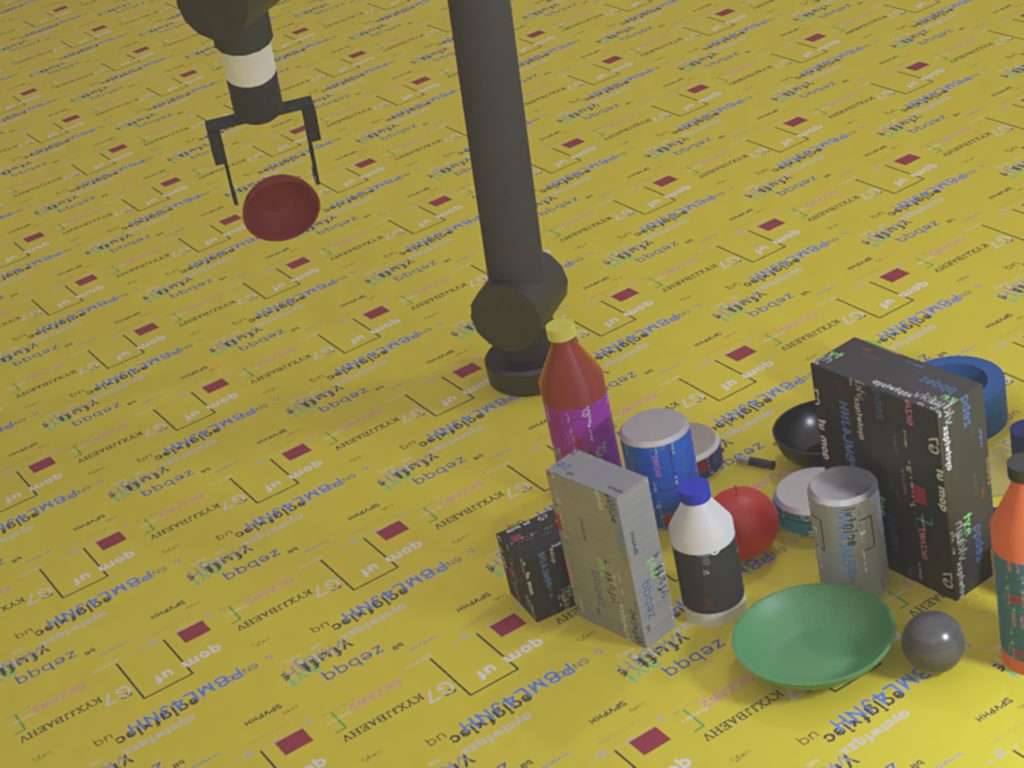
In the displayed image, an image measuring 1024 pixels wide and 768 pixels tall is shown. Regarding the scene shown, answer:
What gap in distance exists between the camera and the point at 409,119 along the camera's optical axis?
318.2cm

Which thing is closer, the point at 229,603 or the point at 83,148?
the point at 229,603

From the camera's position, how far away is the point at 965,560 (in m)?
1.777

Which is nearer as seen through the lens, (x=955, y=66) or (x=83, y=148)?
(x=955, y=66)

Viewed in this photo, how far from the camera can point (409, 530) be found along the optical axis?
208.4 centimetres

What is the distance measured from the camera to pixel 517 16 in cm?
353.8

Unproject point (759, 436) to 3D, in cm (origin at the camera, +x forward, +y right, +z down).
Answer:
(210.9, 27.5, 5.8)

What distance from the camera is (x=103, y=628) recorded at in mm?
2036

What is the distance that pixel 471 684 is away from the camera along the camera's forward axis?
1.826 meters

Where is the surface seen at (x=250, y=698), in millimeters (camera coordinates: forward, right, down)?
(1876, -259, 311)

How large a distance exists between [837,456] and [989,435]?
10.23 inches

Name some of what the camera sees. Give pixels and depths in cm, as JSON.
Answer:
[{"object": "bottle", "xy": [576, 398], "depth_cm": 198.3}, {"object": "battery", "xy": [755, 462], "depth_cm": 205.0}]

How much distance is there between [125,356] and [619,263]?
0.689m

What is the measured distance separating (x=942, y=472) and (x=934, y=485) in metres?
0.022

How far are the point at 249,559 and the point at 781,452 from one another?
23.42 inches

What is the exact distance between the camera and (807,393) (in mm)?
2168

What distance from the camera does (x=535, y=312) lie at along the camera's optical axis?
2226 millimetres

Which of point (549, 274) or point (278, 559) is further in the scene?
point (549, 274)
